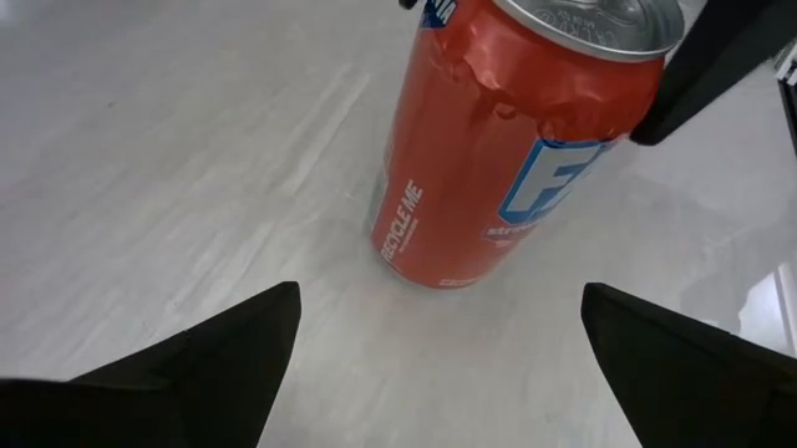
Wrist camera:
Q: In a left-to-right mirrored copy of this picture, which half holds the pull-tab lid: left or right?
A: left
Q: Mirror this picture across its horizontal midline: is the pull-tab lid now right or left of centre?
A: right
